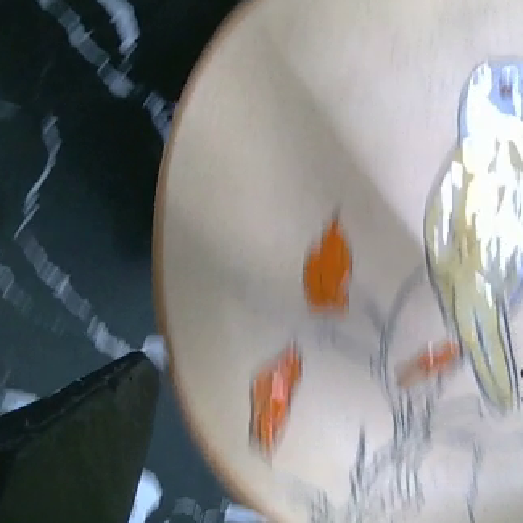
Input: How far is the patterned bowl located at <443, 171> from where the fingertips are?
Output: roughly 0.060 m
